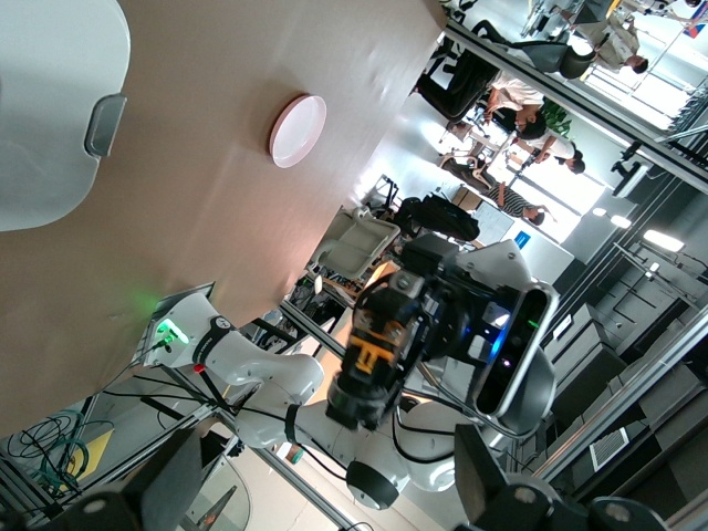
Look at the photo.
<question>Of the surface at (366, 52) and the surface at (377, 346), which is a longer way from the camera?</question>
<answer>the surface at (366, 52)</answer>
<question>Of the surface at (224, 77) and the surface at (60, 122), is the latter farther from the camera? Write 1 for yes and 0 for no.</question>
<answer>0</answer>
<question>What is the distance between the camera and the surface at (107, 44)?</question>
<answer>36.2 cm</answer>
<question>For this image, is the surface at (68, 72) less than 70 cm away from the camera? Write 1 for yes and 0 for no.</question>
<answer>1</answer>
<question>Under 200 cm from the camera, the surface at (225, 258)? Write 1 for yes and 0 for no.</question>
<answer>1</answer>
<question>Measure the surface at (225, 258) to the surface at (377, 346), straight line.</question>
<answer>85.7 cm</answer>
